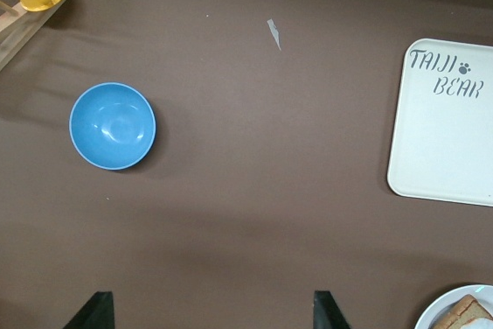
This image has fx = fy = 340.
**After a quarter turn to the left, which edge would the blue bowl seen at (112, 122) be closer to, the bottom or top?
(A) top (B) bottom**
(B) bottom

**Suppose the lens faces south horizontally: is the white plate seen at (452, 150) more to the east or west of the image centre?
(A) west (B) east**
(A) west

